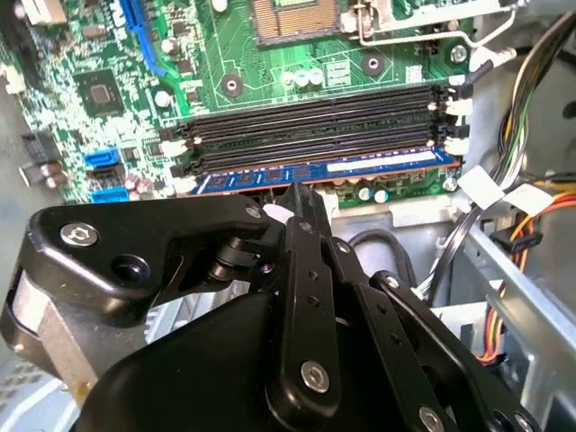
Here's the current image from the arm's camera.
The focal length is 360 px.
depth of the ram near (x=325, y=173)
Reply in plain English. Answer: I'd estimate 182 millimeters.
Let me know the depth of the motherboard near (x=261, y=76). Reply in plain English. Answer: 189 millimeters from the camera.
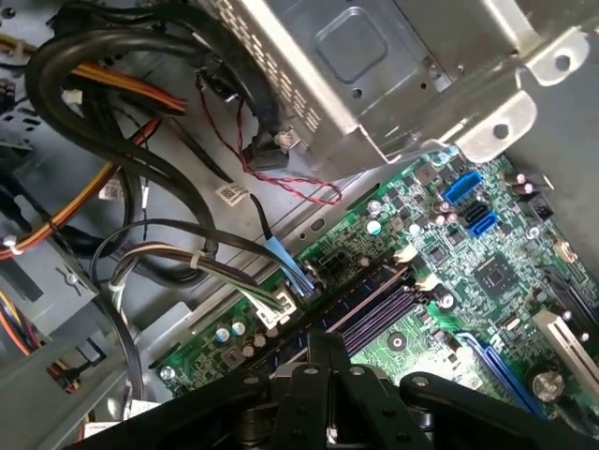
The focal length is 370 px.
depth of the case near (x=375, y=57)
Reply in plain English. Answer: I'd estimate 225 millimeters.
Let me know the depth of the spot at pixel (x=188, y=88). Reply in plain English. Answer: 219 millimeters from the camera.
